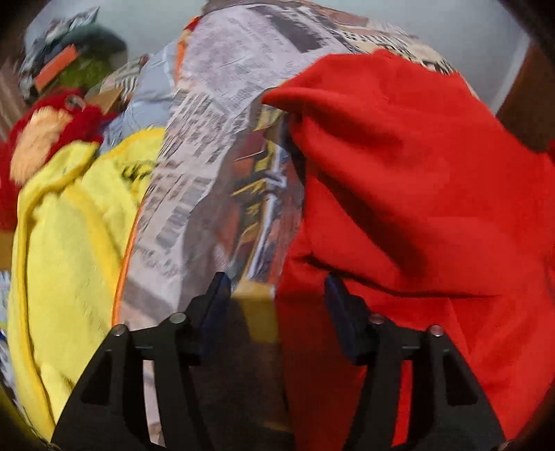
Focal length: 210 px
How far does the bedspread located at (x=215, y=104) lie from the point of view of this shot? 8.4 in
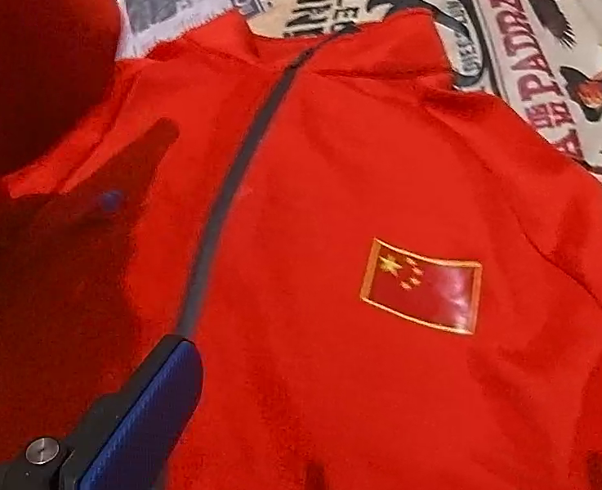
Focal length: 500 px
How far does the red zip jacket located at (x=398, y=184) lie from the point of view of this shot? 10.4 in
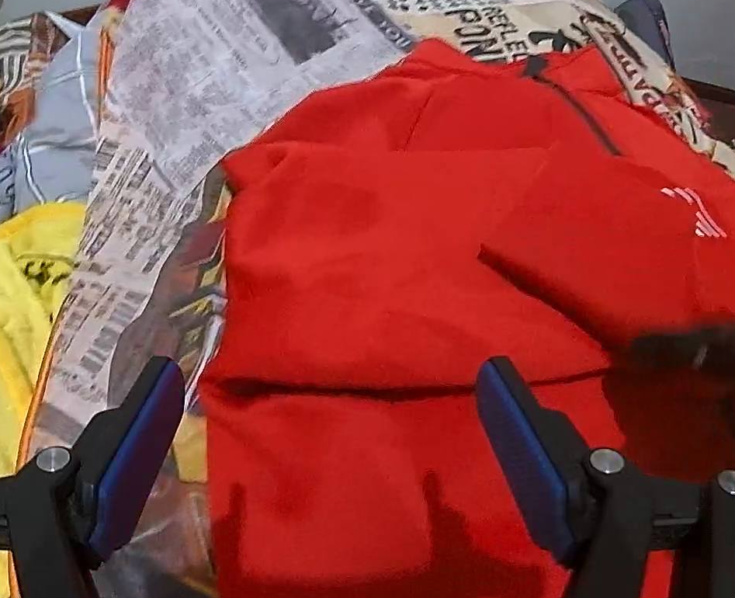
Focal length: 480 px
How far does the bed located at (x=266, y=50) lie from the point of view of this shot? 15.3 in
